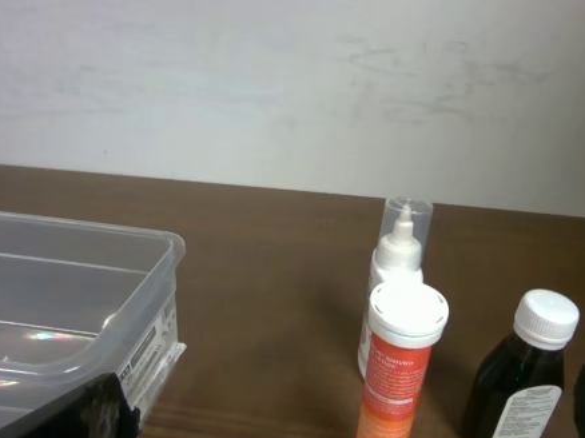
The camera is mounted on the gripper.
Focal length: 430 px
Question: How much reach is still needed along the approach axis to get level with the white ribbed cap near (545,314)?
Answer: 12.0 centimeters in the pointing direction.

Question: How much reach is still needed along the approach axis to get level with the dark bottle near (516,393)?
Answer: 11.7 centimeters in the pointing direction.

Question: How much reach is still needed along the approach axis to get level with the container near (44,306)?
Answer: 20.6 centimeters in the pointing direction.

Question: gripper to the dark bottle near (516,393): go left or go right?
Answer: Right, that's it.

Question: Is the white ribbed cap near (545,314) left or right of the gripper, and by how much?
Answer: Should be 11.2 centimeters to the right.

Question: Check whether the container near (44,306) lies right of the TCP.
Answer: no

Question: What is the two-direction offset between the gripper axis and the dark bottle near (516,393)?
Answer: Shift 10.4 centimeters to the right and 11.2 centimeters down.

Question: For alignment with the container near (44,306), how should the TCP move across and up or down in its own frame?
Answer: The in-plane displacement from the gripper axis to the container near (44,306) amounts to 22.3 centimeters to the left and 11.4 centimeters down.

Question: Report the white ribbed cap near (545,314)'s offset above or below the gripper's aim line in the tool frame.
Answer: The gripper should go 6.0 centimeters down.

